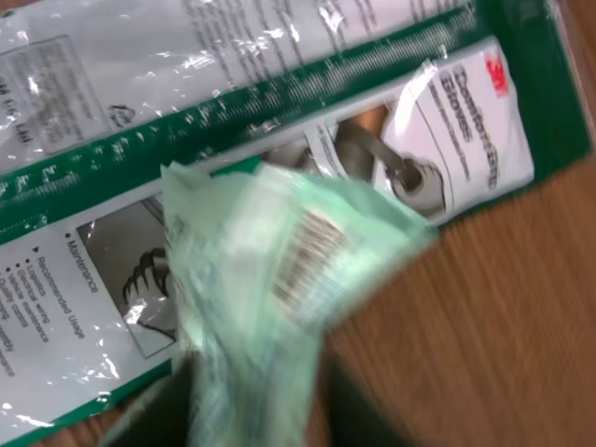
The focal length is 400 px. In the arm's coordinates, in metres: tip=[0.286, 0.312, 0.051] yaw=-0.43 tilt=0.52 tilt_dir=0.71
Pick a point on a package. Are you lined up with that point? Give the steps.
Package: at (20, 316)
Spot straight below the gripper: (225, 322)
Gap right in the picture ≈ -0.068 m
Gap up in the picture ≈ 0.005 m
Picture right, in the arm's axes = (cos(yaw), sin(yaw)) = (cos(-0.43), sin(-0.43)) = (0.909, -0.417)
Picture up, in the arm's axes = (-sin(yaw), cos(yaw)) = (0.417, 0.909)
Move = gap right × picture right + gap up × picture up = -0.068 × (0.909, -0.417) + 0.005 × (0.417, 0.909) = (-0.060, 0.033) m
New position = tip + move = (0.286, 0.312) + (-0.060, 0.033) = (0.226, 0.345) m
Distance to move = √((-0.060)² + 0.033²) = 0.068 m
Lined up (within 0.02 m)? 0.068 ≥ 0.02, so no
